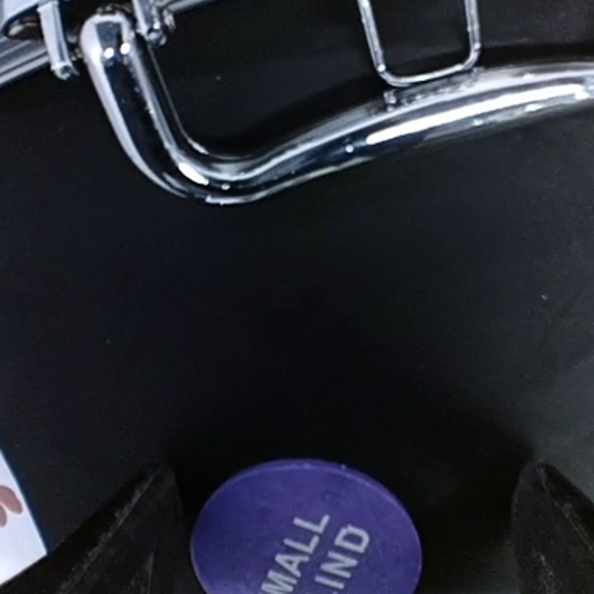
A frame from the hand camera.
How much should the claw move across and up or down to aim at the purple disc at 293,532?
Answer: Translate 0.011 m left and 0.006 m down.
